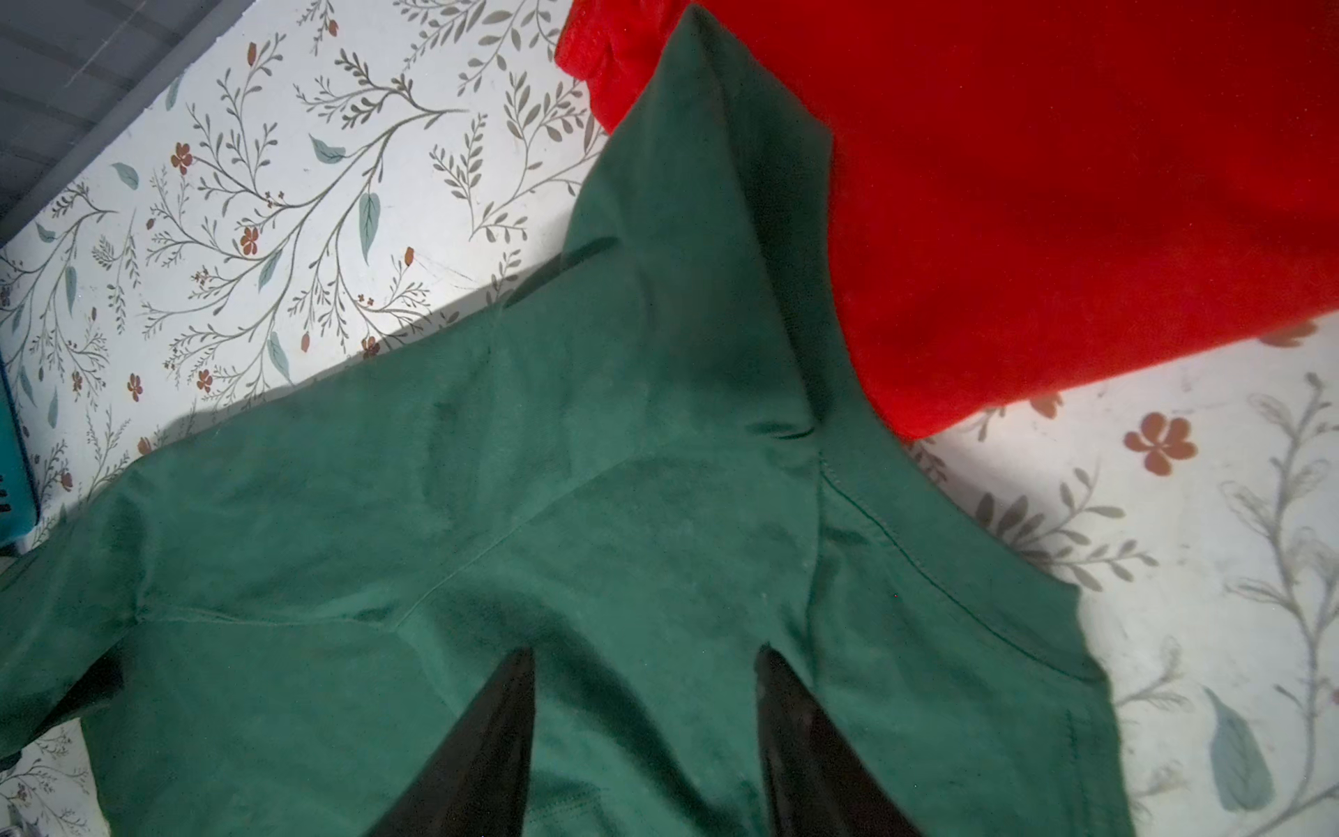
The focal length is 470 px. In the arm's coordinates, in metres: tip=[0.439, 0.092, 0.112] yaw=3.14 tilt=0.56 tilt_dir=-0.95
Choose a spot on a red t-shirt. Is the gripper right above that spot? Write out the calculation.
Red t-shirt: at (1051, 217)
Spot straight below the gripper: (718, 552)
Offset right in the image ≈ 0.088 m
Offset up in the image ≈ 0.093 m
Image right, in the arm's axes = (cos(yaw), sin(yaw)) = (cos(3.14), sin(3.14)) = (-1.000, 0.002)
Image up, in the arm's axes = (-sin(yaw), cos(yaw)) = (-0.002, -1.000)
Move = offset right · image right + offset up · image up = 0.088 · (-1.000, 0.002) + 0.093 · (-0.002, -1.000) = (-0.088, -0.093) m
New position = tip + move = (0.439, 0.092) + (-0.088, -0.093) = (0.351, -0.001) m
Length of the move = √((-0.088)² + (-0.093)²) = 0.128 m
Lined up (within 0.02 m)? 0.128 ≥ 0.02, so no
